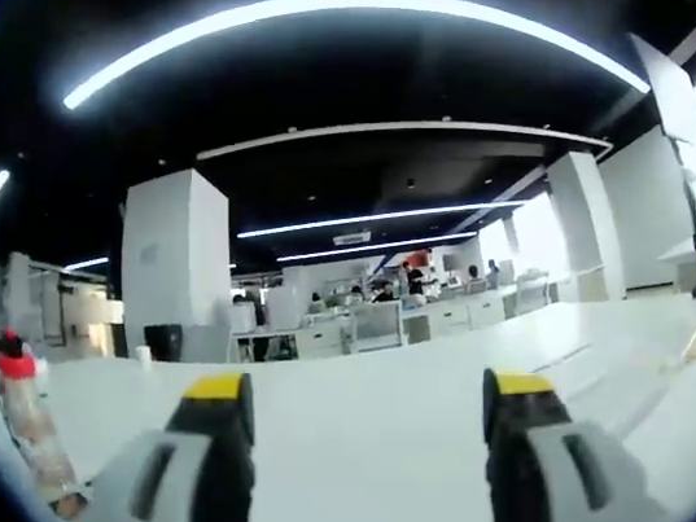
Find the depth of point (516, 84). about 7.1 ft
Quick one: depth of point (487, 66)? about 6.5 ft
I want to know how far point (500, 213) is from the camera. about 18.0 ft
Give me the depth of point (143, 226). about 8.3 ft
